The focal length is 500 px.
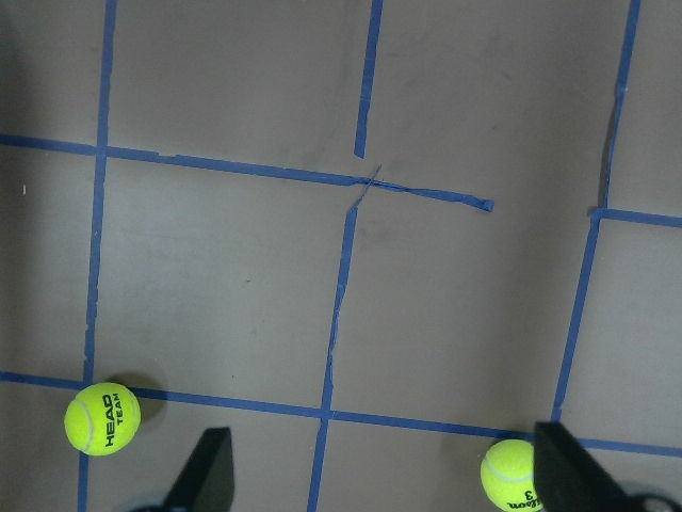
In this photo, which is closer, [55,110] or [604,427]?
[55,110]

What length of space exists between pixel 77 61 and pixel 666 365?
651 millimetres

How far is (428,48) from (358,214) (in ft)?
0.548

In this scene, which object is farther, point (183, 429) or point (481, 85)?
point (183, 429)

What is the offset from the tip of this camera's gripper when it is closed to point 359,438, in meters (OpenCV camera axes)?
(0.006, 0.130, 0.354)

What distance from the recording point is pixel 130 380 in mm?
504

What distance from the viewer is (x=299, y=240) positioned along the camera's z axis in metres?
0.484

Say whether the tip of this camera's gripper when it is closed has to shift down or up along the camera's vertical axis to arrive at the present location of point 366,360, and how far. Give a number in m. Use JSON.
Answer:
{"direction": "down", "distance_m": 0.046}

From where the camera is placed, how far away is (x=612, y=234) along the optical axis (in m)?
0.484

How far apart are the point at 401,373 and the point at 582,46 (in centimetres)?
35.8

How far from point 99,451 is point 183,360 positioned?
4.28 inches

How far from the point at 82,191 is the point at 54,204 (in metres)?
0.031

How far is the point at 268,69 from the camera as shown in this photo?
0.461 m

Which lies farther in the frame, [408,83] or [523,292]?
[523,292]

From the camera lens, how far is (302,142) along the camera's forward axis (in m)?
0.470

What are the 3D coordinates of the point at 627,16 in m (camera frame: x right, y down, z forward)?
(0.264, -0.223, 0.455)

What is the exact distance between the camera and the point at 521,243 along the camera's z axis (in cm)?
48.6

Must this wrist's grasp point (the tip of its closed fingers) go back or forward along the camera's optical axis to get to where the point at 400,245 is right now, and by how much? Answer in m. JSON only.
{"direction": "forward", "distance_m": 0.325}

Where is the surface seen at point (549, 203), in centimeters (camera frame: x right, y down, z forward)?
(20.1, -5.3, 48.0)

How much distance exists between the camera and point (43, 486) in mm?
521

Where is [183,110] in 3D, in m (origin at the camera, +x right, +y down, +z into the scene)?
(-0.149, -0.139, 0.465)

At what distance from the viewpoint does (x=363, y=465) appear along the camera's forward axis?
51.9 centimetres

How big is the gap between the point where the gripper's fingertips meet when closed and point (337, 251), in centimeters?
33.2

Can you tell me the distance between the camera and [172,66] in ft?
1.508

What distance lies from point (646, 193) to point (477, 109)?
0.606 ft
